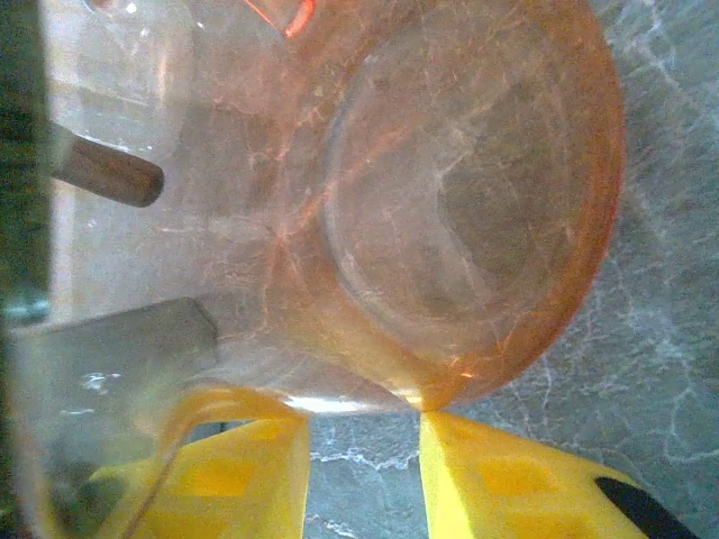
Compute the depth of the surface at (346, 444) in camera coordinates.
Around 14.3cm
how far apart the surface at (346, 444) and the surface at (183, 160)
Around 17.8cm
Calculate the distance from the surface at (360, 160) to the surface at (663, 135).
Around 8.0cm
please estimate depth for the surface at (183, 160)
Around 24.0cm
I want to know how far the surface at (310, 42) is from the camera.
Around 15.1cm
